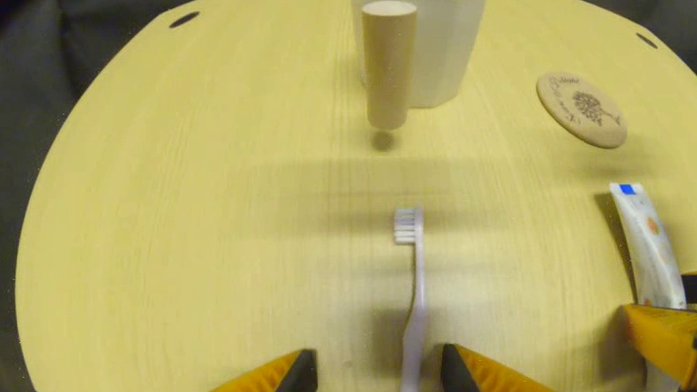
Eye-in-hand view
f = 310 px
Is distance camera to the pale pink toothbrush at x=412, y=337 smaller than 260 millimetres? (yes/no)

yes

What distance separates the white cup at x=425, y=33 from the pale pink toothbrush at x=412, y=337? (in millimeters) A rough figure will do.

191

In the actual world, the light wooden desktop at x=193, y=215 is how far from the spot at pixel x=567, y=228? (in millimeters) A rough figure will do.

254

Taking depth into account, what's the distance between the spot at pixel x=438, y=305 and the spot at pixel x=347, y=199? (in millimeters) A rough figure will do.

89

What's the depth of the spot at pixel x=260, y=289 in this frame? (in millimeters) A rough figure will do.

161

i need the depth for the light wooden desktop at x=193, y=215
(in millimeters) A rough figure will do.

192

